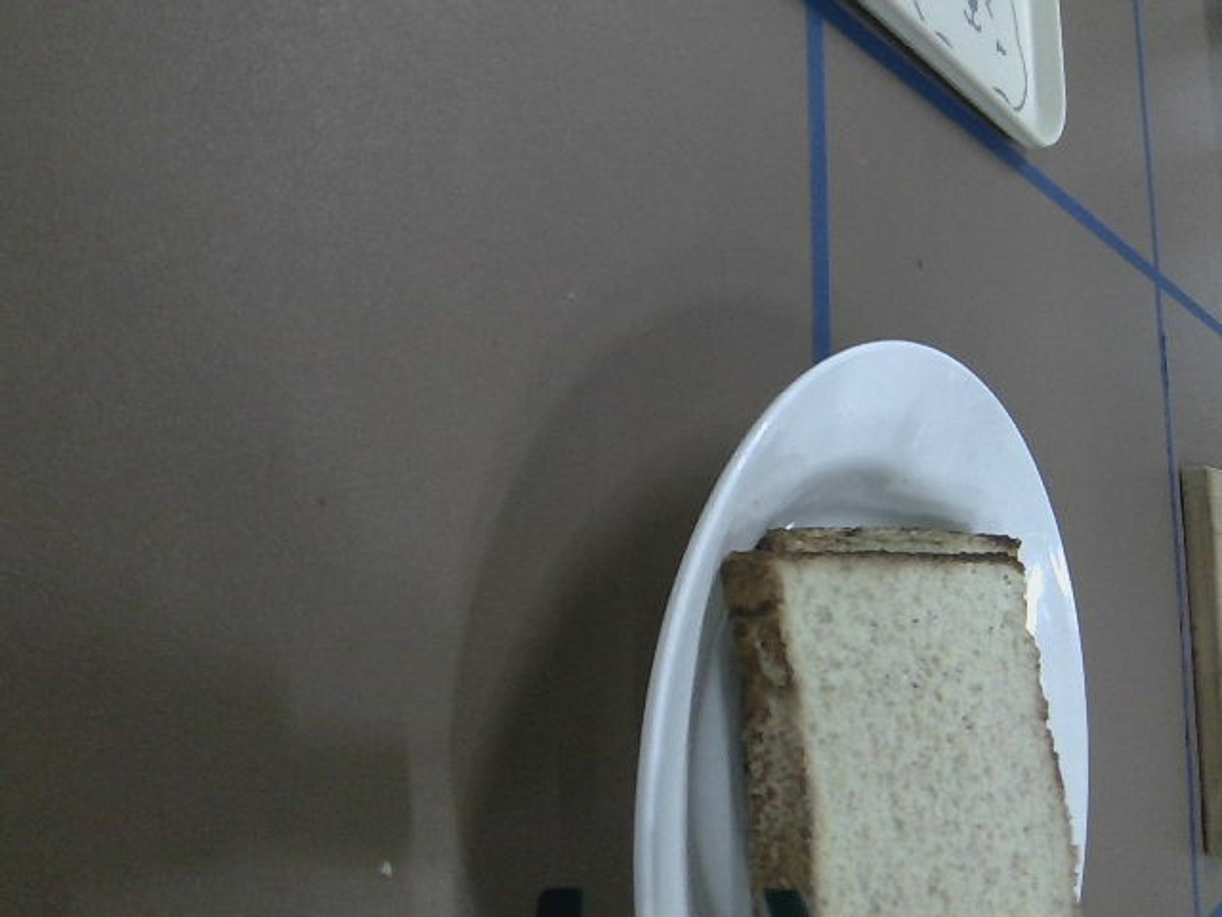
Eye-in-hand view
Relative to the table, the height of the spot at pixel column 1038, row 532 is 0.036m.
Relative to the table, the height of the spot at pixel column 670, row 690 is 0.038m.
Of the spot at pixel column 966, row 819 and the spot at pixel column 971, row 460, the spot at pixel column 966, row 819 is higher.
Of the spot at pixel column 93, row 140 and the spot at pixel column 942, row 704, the spot at pixel column 93, row 140 is lower.
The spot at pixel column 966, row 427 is 0.035m above the table.
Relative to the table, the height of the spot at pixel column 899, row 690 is 0.049m.
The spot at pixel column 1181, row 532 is 0.000m above the table.
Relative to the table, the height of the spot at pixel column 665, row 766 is 0.038m.
